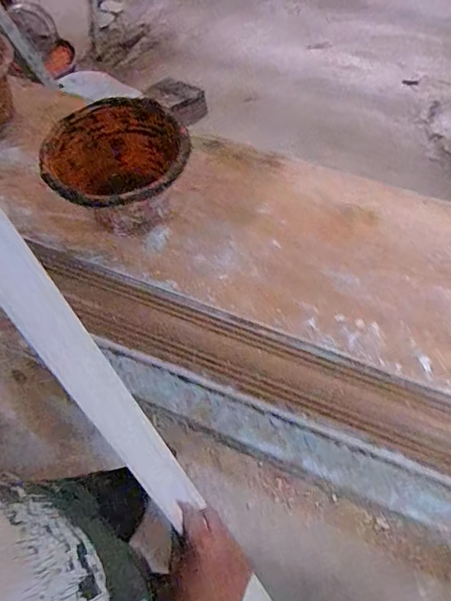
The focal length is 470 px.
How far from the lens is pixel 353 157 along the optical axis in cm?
207.9

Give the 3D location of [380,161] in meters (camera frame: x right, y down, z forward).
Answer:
(0.686, -0.617, 2.100)

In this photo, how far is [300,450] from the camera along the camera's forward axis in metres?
0.725

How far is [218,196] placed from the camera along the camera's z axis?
3.244 feet

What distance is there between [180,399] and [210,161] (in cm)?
53.3

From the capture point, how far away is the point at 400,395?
28.21 inches

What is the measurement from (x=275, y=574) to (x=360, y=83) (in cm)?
219.1

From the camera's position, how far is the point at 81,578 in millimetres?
370

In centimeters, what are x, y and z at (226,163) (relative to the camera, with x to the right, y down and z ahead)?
(0.2, -29.6, 102.7)

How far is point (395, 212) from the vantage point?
0.939 metres

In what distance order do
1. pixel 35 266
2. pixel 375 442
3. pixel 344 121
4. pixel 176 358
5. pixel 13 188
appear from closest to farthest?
pixel 35 266 → pixel 375 442 → pixel 176 358 → pixel 13 188 → pixel 344 121

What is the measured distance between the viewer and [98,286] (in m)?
0.818

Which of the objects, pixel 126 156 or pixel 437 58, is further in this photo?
pixel 437 58

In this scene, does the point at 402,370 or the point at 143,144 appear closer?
the point at 402,370

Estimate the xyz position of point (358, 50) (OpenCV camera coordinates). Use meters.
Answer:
(0.700, -1.310, 2.483)

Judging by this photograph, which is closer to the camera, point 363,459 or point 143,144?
point 363,459

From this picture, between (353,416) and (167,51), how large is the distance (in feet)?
7.704

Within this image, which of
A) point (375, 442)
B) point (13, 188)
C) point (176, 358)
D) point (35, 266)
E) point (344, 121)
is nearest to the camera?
point (35, 266)

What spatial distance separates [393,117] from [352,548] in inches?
72.50

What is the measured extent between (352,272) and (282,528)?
926 millimetres

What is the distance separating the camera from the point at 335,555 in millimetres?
1401

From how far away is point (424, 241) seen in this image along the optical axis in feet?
2.975

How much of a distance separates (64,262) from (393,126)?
1.865 meters
